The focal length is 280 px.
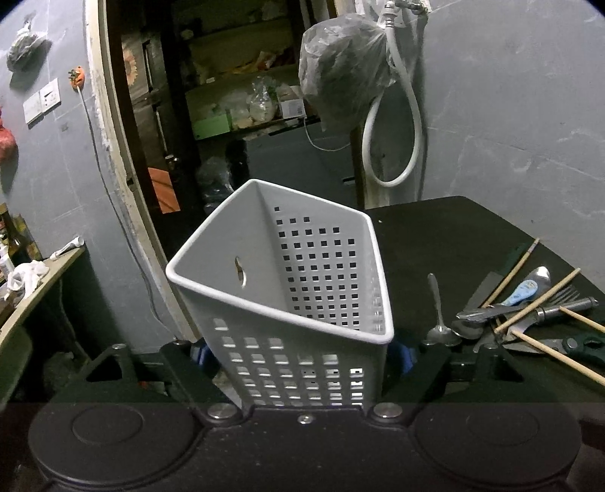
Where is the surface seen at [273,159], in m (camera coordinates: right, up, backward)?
(-0.132, 0.404, -1.072)

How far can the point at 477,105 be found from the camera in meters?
0.425

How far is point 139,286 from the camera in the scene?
83.1 centimetres

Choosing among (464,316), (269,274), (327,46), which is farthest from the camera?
(327,46)

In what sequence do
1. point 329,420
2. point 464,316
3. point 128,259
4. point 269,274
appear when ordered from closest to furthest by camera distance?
point 329,420
point 269,274
point 464,316
point 128,259

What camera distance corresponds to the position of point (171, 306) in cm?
90.2

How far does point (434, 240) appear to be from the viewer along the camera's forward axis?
0.423m

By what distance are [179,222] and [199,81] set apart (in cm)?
98.5

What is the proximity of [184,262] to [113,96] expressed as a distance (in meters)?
0.847

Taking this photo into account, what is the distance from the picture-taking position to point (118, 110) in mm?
612

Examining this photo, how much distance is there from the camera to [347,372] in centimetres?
10.8

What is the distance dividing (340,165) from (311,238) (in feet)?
3.143

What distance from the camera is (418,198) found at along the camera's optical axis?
2.635ft

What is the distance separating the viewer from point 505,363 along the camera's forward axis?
7.6 centimetres

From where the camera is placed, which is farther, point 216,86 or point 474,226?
point 216,86

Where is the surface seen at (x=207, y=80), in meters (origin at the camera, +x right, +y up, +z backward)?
(-0.669, 1.215, -1.549)

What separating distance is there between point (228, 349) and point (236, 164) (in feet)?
5.776

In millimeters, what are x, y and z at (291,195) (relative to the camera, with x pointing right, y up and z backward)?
(-11, 45, -194)

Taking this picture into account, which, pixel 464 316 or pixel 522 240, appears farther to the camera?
pixel 522 240

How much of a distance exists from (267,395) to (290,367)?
3.0 cm

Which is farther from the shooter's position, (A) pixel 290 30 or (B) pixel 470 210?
(A) pixel 290 30

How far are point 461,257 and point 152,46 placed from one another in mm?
1694

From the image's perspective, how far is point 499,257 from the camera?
0.351 m
